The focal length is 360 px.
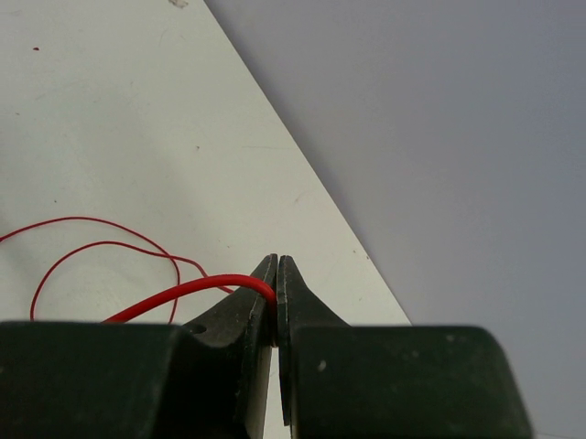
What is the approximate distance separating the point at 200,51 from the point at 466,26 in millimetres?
397

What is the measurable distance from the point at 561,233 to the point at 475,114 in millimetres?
168

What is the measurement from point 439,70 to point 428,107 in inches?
1.75

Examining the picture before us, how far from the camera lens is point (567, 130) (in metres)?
0.357

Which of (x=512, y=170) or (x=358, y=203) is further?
(x=358, y=203)

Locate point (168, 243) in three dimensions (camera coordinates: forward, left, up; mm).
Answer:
(459, 159, -24)

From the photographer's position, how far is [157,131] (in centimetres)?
49.7

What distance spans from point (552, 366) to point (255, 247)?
0.445 m

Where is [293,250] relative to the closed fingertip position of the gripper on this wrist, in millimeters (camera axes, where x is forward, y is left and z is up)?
(402, -7, -22)

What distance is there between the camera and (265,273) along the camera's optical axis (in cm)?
12.1

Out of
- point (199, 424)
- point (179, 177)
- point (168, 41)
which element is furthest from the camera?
point (168, 41)

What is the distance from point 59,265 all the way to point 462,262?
1.688 ft

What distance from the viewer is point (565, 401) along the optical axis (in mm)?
500

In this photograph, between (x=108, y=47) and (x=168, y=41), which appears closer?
(x=108, y=47)

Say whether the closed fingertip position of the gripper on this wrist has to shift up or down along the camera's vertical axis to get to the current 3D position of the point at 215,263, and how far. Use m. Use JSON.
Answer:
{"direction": "down", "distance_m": 0.036}

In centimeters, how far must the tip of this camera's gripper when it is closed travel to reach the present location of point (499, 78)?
36.3

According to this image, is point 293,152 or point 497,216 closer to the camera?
point 497,216

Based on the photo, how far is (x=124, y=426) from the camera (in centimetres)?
2.9

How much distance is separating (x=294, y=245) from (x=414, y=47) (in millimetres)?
311

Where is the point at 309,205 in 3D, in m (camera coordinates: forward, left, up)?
(0.593, -0.026, 0.032)

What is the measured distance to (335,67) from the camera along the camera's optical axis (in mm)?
506

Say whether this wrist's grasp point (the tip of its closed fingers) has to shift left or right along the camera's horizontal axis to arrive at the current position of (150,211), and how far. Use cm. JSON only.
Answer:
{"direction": "left", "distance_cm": 17.7}

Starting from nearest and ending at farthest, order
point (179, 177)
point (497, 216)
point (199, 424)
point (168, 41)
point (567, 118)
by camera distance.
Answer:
1. point (199, 424)
2. point (567, 118)
3. point (497, 216)
4. point (179, 177)
5. point (168, 41)

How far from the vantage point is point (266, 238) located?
1.753 feet

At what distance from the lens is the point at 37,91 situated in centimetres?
43.3

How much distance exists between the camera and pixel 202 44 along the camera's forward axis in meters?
0.583

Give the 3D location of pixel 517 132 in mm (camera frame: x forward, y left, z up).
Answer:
(388, -245, 102)
